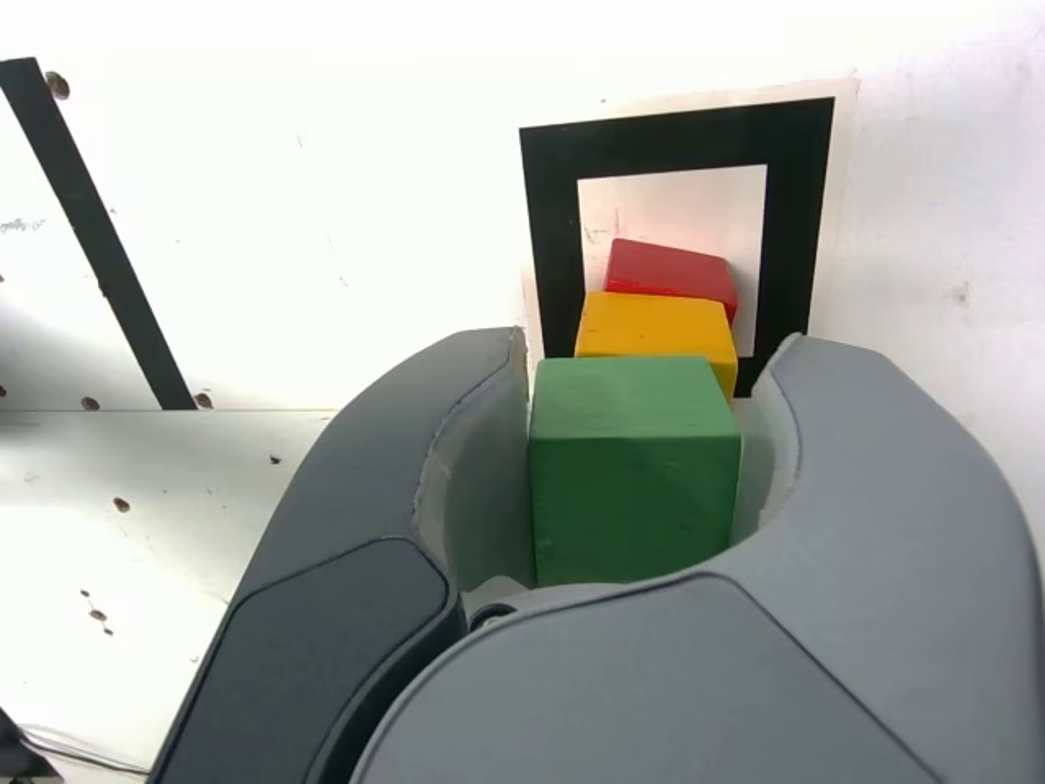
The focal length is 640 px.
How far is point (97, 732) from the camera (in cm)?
50.2
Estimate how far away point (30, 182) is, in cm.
25.2
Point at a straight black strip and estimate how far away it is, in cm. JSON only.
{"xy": [26, 90], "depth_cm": 23.3}
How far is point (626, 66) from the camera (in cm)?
19.6
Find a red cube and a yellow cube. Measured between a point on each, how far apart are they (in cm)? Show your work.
Red cube: at (640, 268), depth ~ 20.3 cm
Yellow cube: at (622, 325), depth ~ 17.7 cm
Difference across the image ~ 2.3 cm
Depth difference = 20.3 - 17.7 = 2.6 cm
Total distance = sqrt(difference across the image**2 + depth difference**2) = sqrt(2.3**2 + 2.6**2) = 3.5 cm
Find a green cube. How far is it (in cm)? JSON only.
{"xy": [676, 456], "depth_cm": 11.6}
